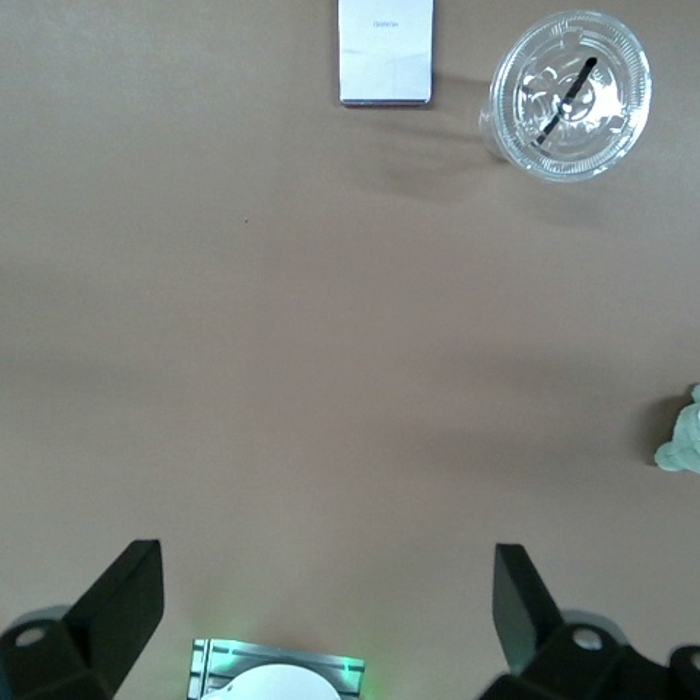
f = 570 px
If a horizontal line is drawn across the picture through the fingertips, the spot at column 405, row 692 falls below it.
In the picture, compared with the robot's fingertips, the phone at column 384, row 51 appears higher.
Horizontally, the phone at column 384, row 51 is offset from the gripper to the right.
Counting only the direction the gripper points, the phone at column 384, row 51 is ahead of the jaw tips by 32 centimeters.
